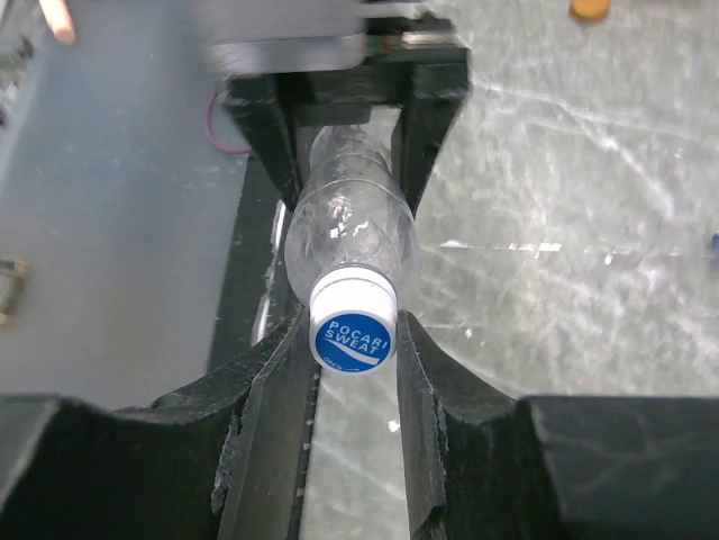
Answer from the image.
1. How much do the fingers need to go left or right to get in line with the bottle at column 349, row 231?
Left 0.2 centimeters.
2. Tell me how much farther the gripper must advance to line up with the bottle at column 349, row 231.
Roughly 3.8 centimeters.
